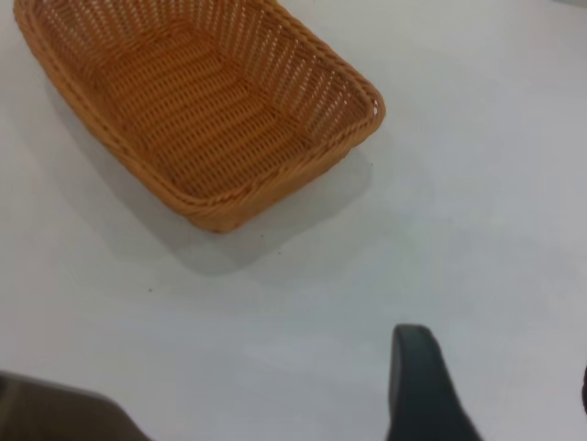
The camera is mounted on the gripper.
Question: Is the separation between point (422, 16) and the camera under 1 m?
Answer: yes

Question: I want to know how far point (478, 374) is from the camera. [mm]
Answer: roughly 435 mm

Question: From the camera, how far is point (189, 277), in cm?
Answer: roughly 46.1 cm

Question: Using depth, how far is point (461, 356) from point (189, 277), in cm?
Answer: roughly 22.7 cm

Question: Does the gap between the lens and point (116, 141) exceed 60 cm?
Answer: no

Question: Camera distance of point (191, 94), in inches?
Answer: roughly 21.7 in

